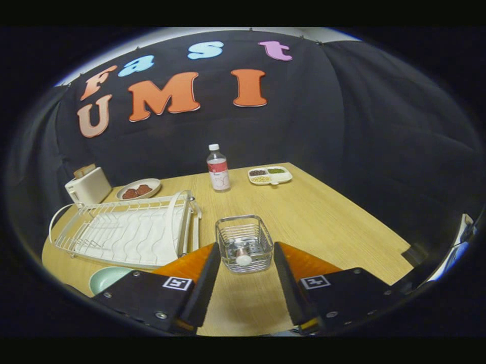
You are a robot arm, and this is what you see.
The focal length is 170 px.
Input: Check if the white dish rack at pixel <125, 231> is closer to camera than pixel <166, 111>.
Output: Yes.
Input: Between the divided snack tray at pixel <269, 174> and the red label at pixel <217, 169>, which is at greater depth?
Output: The divided snack tray.
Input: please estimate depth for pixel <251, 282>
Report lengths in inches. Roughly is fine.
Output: 9 in.
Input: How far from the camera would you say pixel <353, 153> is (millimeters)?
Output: 733 mm.
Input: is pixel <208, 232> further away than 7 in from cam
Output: Yes.
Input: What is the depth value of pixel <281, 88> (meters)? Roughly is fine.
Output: 0.61 m.
